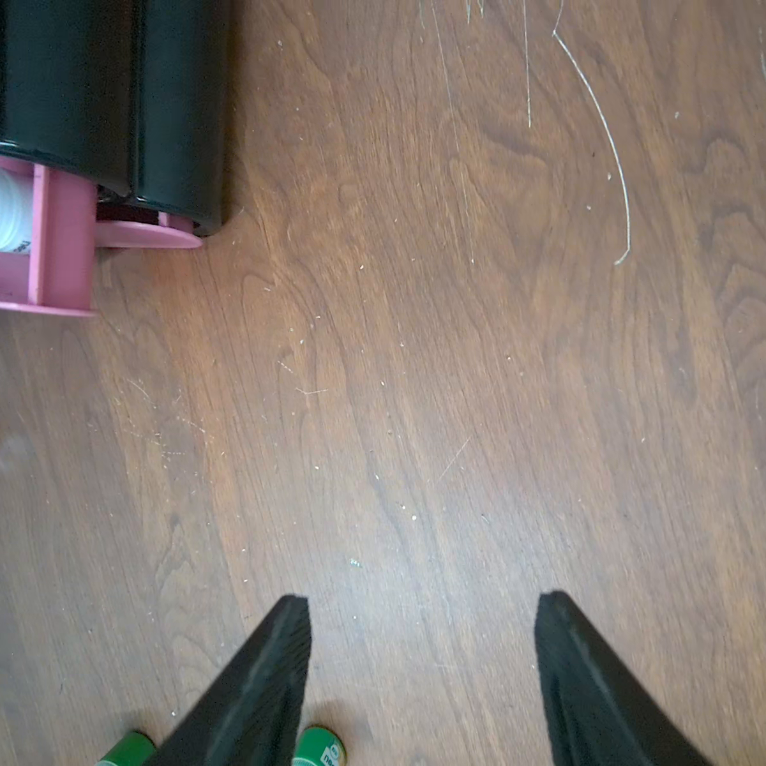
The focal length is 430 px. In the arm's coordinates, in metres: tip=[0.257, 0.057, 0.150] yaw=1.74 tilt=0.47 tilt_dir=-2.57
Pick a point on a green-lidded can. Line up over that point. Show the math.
Green-lidded can: pixel (134, 740)
Where the gripper would land: (484, 469)
Offset right in the picture: about -0.237 m
Offset up in the picture: about -0.187 m
Picture right, in the arm's axes = (cos(yaw), sin(yaw)) = (cos(1.74), sin(1.74)) = (-0.168, 0.986)
Picture up, in the arm's axes = (-sin(yaw), cos(yaw)) = (-0.986, -0.168)
Move = offset right * picture right + offset up * picture up = -0.237 * (-0.168, 0.986) + (-0.187) * (-0.986, -0.168) = (0.224, -0.202) m
New position = tip + move = (0.257, 0.057) + (0.224, -0.202) = (0.481, -0.145) m
Length of the move = sqrt(0.224^2 + (-0.202)^2) = 0.302 m
Already lined up (within 0.02 m)? 0.302 >= 0.02, so no
